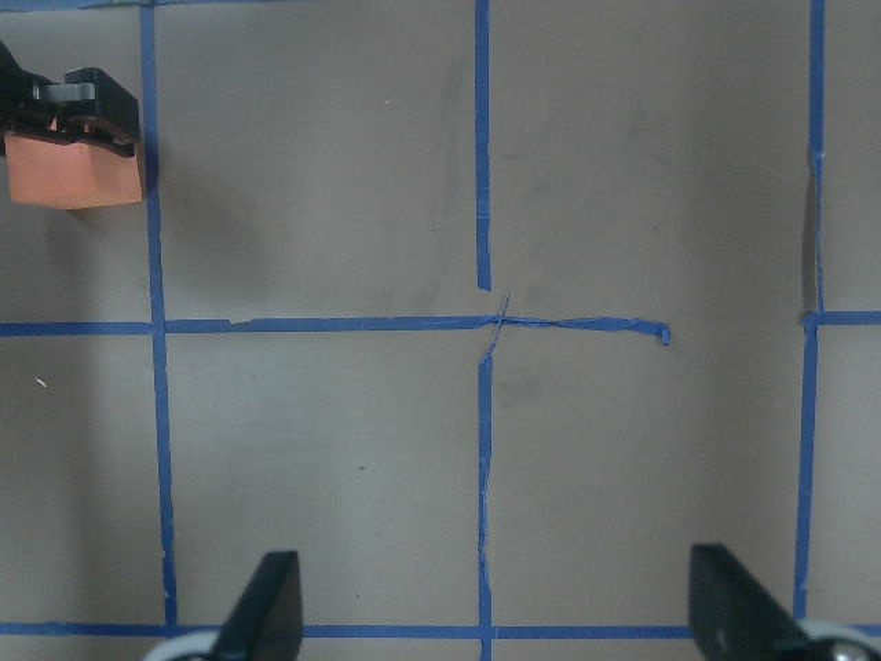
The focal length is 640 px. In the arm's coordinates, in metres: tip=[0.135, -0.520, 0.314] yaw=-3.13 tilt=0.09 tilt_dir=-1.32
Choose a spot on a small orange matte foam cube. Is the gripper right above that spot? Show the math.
Small orange matte foam cube: pixel (77, 175)
Spot straight below the gripper: (473, 404)
Offset right in the image ≈ -0.253 m
Offset up in the image ≈ 0.162 m
Image right, in the arm's axes = (cos(yaw), sin(yaw)) = (cos(-3.13), sin(-3.13)) = (-1.000, -0.012)
Image up, in the arm's axes = (-sin(yaw), cos(yaw)) = (0.012, -1.000)
Move = offset right * image right + offset up * image up = -0.253 * (-1.000, -0.012) + 0.162 * (0.012, -1.000) = (0.255, -0.159) m
Target = tip + move = (0.135, -0.520) + (0.255, -0.159) = (0.390, -0.679) m
Length of the move = sqrt(0.255^2 + (-0.159)^2) = 0.301 m
Lined up (within 0.02 m)? 0.301 >= 0.02, so no
